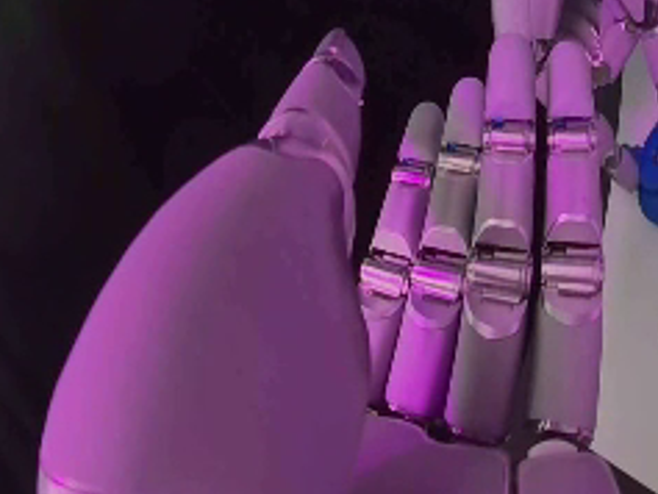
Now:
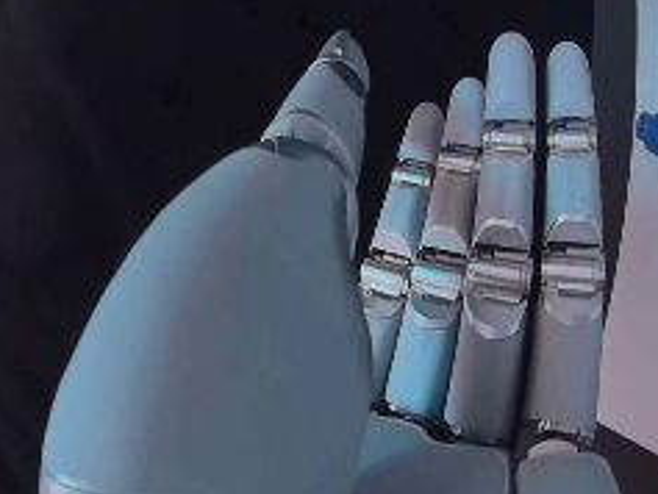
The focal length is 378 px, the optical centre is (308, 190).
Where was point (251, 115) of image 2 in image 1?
[245, 114]
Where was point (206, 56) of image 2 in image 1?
[204, 55]
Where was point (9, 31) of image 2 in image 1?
[8, 21]
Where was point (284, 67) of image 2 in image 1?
[280, 70]
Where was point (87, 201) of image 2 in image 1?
[84, 194]
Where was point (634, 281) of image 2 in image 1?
[608, 302]
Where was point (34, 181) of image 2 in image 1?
[31, 172]
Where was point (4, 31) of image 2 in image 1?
[3, 21]
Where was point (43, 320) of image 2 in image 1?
[38, 310]
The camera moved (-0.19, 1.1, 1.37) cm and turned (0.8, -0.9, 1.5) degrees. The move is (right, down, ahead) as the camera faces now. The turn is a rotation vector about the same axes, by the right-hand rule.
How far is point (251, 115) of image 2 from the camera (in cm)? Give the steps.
Match in image 1: (245, 114)
Lens distortion: too large to triangulate
Depth ≈ 65.5 cm
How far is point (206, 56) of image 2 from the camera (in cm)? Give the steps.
Match in image 1: (204, 55)
Lens distortion: too large to triangulate
Depth ≈ 70.0 cm
